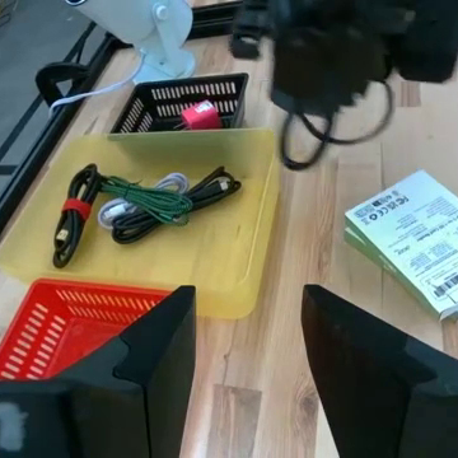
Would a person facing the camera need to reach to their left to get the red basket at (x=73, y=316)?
No.

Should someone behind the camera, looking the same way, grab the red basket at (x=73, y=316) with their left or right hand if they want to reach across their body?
Right.

